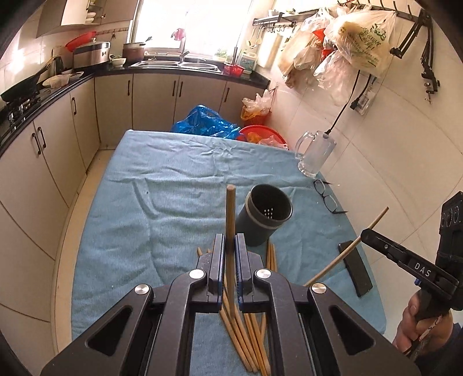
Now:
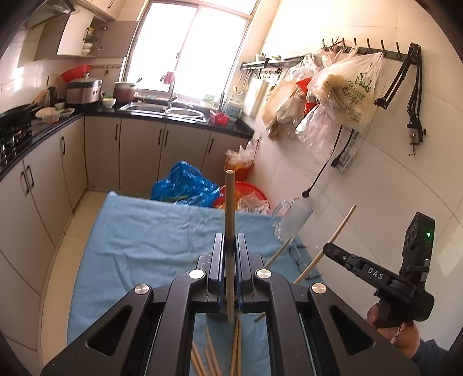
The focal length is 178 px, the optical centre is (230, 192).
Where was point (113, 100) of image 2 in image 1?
[123, 59]
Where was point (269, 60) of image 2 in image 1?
[283, 14]
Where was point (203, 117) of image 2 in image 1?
[217, 69]
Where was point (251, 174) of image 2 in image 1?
[268, 121]
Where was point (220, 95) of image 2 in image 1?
[233, 49]
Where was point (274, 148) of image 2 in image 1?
[291, 95]
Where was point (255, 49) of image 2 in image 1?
[267, 6]
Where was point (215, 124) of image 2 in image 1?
[230, 75]
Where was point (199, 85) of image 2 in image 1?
[211, 40]
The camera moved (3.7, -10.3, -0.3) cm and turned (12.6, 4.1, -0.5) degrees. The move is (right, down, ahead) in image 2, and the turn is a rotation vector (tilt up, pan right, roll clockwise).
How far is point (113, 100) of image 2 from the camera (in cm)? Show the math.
In image 1: (123, 59)
Lens distortion: too large to triangulate
Depth ≈ 111.4 cm
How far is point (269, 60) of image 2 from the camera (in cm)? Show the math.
In image 1: (283, 14)
Lens distortion: too large to triangulate
Depth ≈ 99.0 cm
